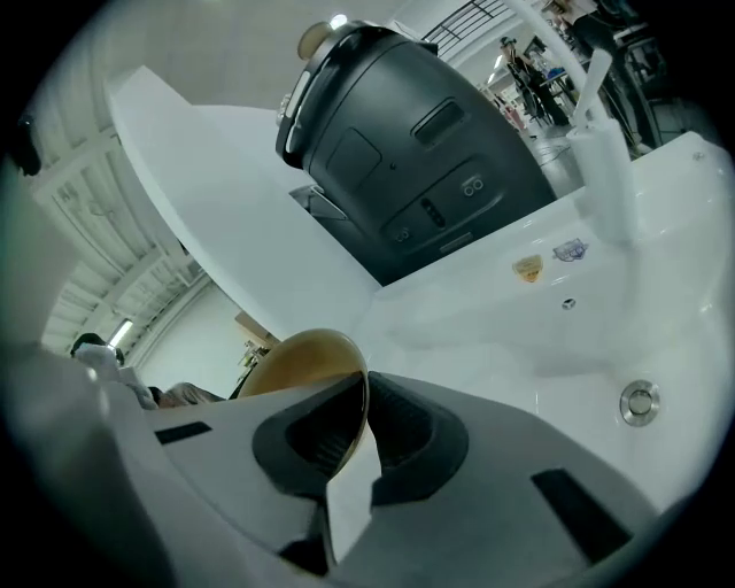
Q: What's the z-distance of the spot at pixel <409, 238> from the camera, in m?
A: approximately 0.494 m
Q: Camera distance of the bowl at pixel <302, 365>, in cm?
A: approximately 13.7 cm
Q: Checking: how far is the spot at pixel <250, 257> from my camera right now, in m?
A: approximately 0.290 m
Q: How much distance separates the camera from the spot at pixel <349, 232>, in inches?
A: approximately 31.6 in
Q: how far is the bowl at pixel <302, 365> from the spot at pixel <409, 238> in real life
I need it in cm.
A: approximately 45.5 cm
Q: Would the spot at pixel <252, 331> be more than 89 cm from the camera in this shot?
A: yes
